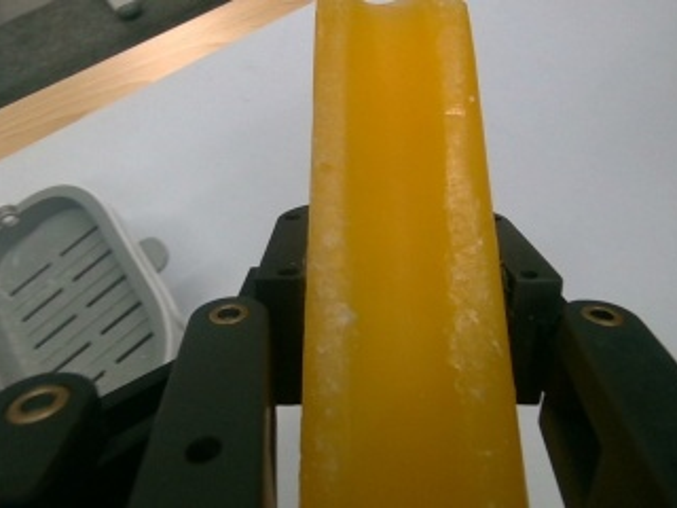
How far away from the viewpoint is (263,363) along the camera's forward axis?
6.6 cm

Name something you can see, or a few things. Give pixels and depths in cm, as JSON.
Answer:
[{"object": "grey slotted dish", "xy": [47, 303], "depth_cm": 22.6}]

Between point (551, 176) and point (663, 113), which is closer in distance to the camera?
point (551, 176)

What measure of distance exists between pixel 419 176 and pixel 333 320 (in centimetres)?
3.0

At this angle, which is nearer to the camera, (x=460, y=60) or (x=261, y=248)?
(x=460, y=60)

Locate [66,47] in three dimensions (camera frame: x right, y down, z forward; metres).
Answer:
(-0.683, -0.519, 1.172)

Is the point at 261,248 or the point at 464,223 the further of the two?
the point at 261,248

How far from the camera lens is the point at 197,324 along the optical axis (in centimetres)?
7.5

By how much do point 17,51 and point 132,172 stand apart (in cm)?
118.7

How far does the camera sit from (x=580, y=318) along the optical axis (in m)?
0.074

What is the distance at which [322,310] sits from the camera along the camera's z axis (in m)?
0.075

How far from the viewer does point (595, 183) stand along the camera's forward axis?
287 millimetres

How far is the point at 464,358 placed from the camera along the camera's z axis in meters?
0.071

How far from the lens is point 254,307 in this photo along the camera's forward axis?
8.0cm

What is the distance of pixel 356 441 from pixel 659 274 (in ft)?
0.884

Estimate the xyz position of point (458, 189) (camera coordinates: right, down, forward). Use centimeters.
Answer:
(2.1, -1.1, 8.0)

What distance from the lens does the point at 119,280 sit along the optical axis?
0.222m

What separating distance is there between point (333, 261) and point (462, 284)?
0.072ft
